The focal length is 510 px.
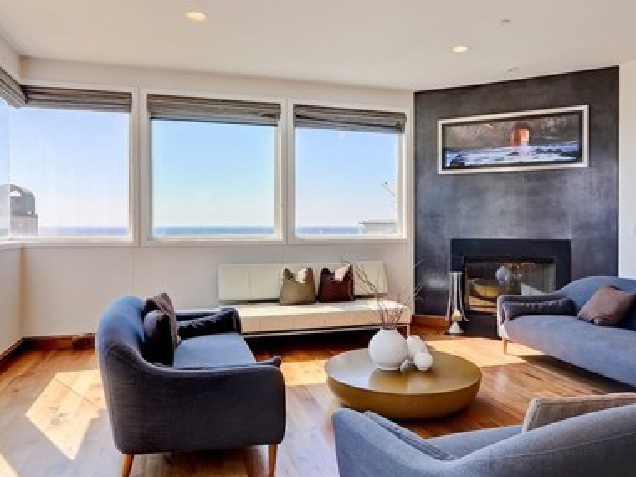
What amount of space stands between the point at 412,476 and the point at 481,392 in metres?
2.54

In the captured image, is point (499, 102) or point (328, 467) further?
point (499, 102)

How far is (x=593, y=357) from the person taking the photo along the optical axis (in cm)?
365

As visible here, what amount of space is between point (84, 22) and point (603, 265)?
5190 millimetres

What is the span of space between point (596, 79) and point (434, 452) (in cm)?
483

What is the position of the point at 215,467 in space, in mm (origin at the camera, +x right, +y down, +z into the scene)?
(-526, 1193, 2678)

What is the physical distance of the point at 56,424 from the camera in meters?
3.26

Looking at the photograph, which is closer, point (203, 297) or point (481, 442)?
point (481, 442)

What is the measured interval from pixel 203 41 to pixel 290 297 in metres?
2.54

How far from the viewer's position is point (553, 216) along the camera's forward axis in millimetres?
5260

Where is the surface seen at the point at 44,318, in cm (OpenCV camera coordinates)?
(-263, 78, 512)

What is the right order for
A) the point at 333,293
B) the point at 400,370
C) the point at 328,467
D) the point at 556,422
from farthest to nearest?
the point at 333,293 → the point at 400,370 → the point at 328,467 → the point at 556,422

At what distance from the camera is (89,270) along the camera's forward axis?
5201 millimetres

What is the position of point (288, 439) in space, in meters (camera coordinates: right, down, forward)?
(-0.16, 1.18, 2.99)

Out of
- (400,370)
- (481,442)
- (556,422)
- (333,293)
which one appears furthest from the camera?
(333,293)

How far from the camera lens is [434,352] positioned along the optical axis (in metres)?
3.76

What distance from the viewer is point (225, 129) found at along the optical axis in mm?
5591

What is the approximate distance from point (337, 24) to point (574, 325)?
3.11 metres

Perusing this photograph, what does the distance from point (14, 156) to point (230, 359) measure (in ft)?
10.9

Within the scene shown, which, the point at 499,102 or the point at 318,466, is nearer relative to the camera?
the point at 318,466

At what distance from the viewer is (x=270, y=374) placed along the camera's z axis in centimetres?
253

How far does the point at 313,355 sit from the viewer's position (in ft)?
15.8

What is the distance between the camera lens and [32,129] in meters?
5.08
